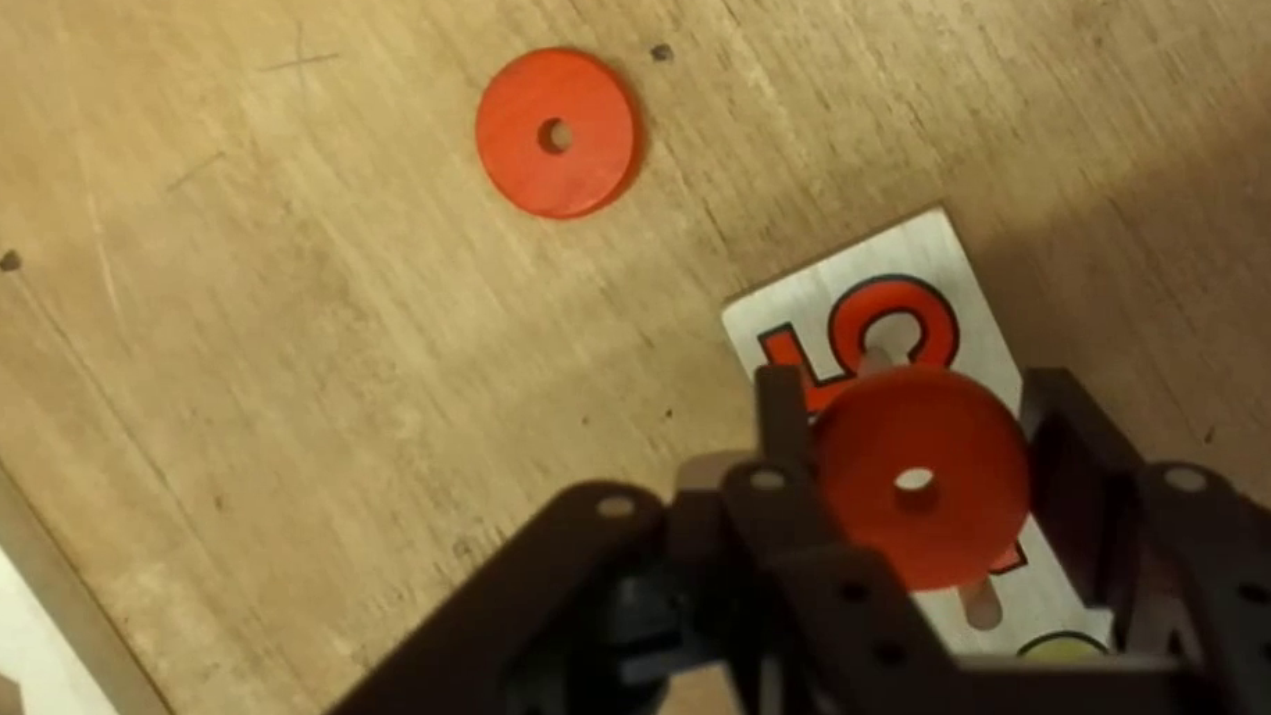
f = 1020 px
<question>Where should a highlight box go to cover the orange round block near (916,431), left or right?</question>
<answer>Right.</answer>
<question>Looking through the back of a transparency of this image, is the pierced orange disc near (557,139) on the right or left of the orange round block near (916,431)?</question>
<answer>Right.</answer>
<question>Treating the picture as a map oriented with south at the top, which is further south: the orange round block near (916,431) or the pierced orange disc?</question>
<answer>The pierced orange disc.</answer>
